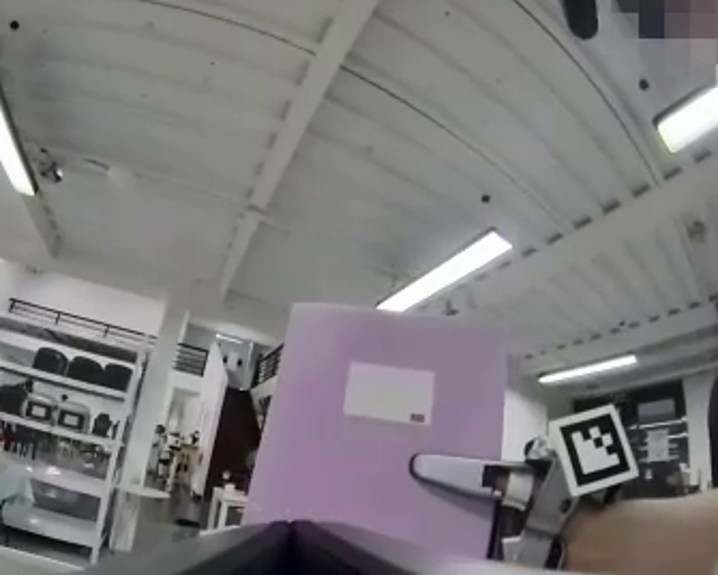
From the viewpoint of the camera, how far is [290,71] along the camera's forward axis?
1.57 metres

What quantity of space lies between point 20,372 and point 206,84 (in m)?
2.62

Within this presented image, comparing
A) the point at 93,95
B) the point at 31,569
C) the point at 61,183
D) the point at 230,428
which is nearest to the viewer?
the point at 31,569

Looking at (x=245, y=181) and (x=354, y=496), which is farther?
(x=245, y=181)

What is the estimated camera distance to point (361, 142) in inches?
76.43

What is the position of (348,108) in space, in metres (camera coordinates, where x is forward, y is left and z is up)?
(1.759, 0.028, 0.985)

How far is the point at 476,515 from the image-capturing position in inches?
10.35

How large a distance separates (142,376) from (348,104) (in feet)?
9.51

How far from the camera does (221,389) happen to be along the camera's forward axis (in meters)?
4.81

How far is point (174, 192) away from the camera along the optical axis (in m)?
2.23

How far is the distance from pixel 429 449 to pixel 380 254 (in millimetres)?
2588

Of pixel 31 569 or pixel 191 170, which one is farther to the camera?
pixel 191 170

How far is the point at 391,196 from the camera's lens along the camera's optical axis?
2292mm

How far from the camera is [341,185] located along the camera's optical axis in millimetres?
2232

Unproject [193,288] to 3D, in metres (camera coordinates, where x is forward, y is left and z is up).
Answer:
(3.303, 1.805, 0.047)

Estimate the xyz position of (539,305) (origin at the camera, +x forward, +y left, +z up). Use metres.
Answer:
(3.259, -1.838, -0.124)

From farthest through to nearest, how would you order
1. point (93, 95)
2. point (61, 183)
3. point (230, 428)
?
point (230, 428), point (61, 183), point (93, 95)

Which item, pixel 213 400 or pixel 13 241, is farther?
pixel 213 400

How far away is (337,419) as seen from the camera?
1.015 feet

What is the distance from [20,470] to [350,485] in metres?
2.66

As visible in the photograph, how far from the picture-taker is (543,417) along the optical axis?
431.7 centimetres

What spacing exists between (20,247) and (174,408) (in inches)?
212.98

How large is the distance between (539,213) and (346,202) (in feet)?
4.44
